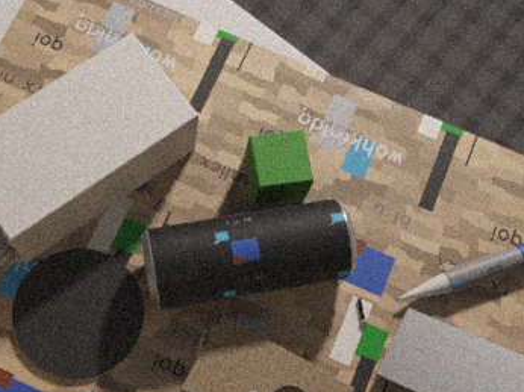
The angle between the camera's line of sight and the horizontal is 70°.
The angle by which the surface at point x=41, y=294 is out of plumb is 90°.
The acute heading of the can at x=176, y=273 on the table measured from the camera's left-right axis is 12°.
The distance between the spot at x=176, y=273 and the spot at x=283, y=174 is 4 in.
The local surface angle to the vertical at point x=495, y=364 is 68°.
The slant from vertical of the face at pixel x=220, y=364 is 90°.
